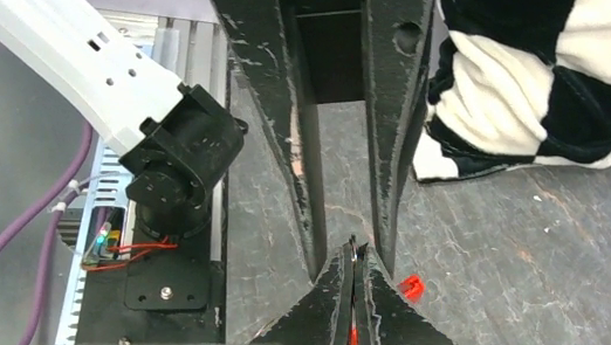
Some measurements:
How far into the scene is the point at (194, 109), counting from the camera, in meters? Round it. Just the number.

0.41

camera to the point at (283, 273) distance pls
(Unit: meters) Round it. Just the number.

0.49

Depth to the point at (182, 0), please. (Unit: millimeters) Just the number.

681

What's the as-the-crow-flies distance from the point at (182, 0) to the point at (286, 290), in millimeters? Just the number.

411

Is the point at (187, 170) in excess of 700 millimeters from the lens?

no

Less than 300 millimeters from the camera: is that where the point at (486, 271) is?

no

